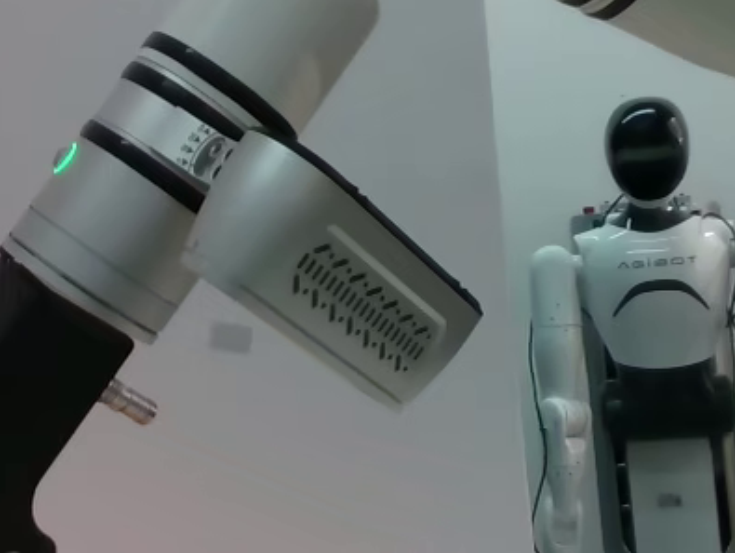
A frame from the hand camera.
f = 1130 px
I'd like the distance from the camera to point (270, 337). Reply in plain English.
Point (270, 337) appears at a camera distance of 80.6 centimeters.
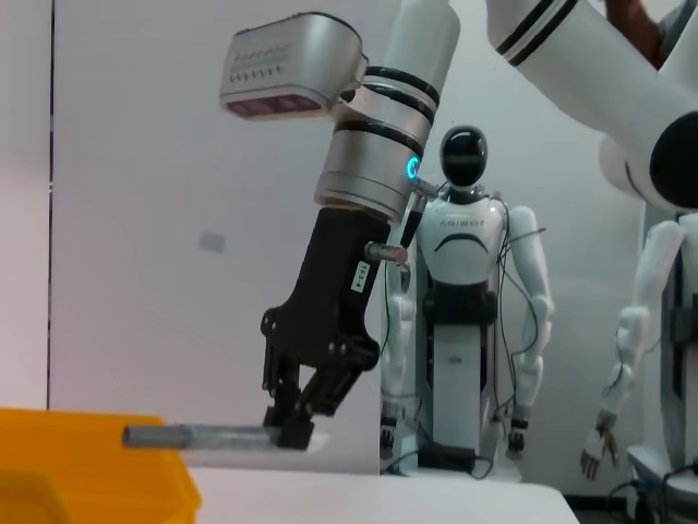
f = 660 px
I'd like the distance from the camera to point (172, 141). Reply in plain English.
Point (172, 141) appears at a camera distance of 79.1 centimeters.
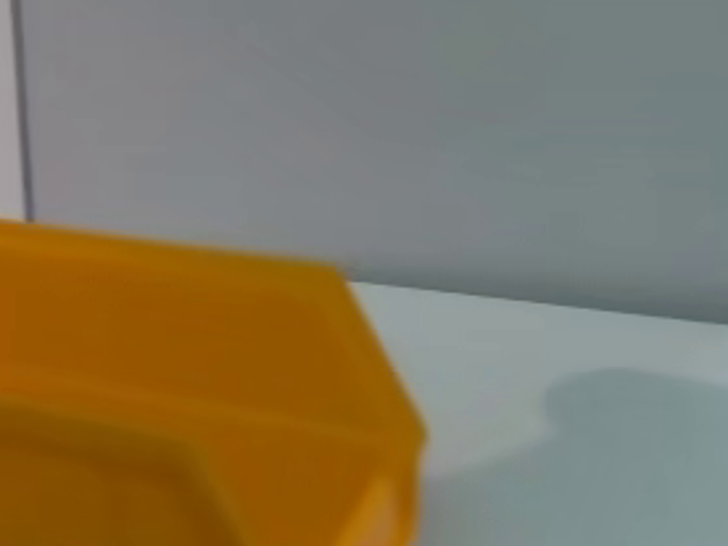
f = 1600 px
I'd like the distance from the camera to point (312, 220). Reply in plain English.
Point (312, 220) appears at a camera distance of 87.7 centimeters.
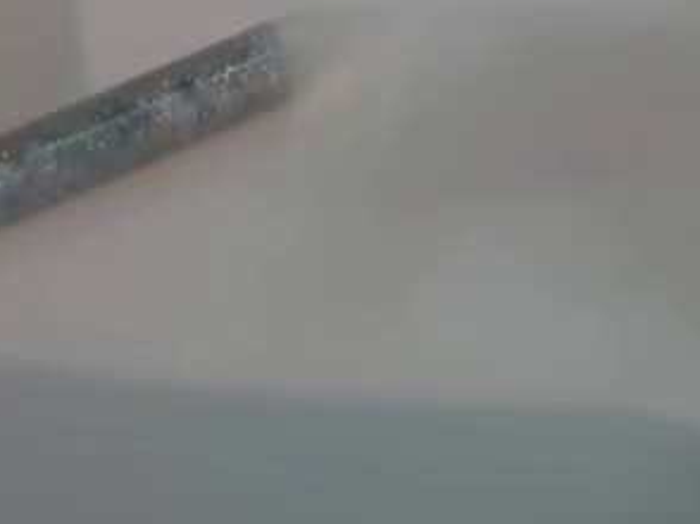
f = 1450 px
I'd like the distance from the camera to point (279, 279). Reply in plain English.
Point (279, 279) appears at a camera distance of 24.1 centimeters.
